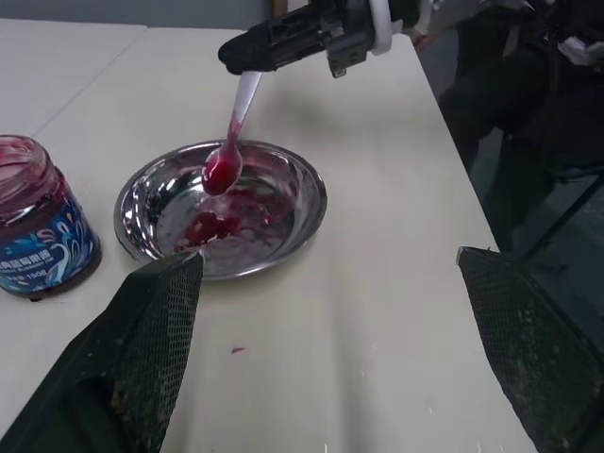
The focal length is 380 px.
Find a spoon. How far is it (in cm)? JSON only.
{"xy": [237, 128], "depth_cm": 27.0}
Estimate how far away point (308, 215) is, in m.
0.250
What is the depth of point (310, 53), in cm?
26.2
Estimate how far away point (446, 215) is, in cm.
27.2
